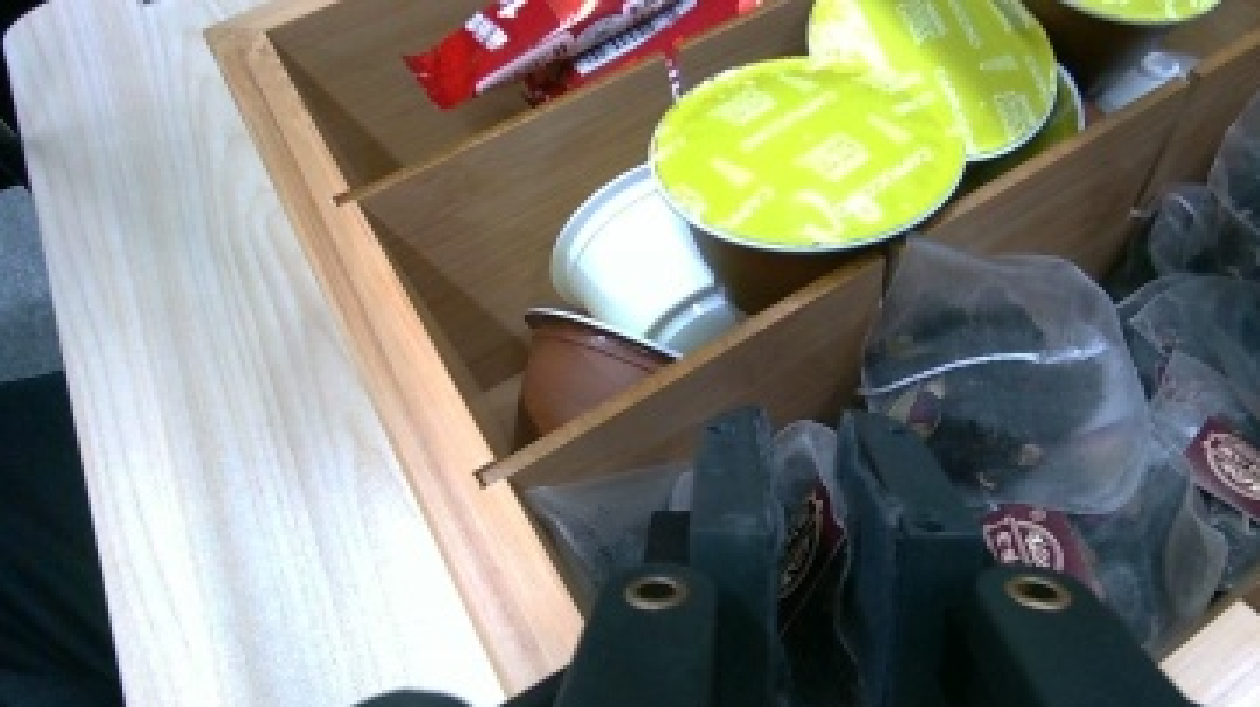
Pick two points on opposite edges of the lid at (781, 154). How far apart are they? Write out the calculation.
Actual size ≈ 5.1 cm
Edge pixels: (652, 154), (964, 154)
Size in the image = 964 - 652 = 312 px
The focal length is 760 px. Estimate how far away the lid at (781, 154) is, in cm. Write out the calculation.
Depth = focal length · actual size / size in the image = 760 · 5.1 / 312 = 12.4 cm
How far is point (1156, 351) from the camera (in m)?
0.15
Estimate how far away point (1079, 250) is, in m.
0.16
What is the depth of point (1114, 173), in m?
0.14
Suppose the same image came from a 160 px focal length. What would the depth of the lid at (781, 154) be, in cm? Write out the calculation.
Depth = focal length · actual size / size in the image = 160 · 5.1 / 312 = 2.6 cm
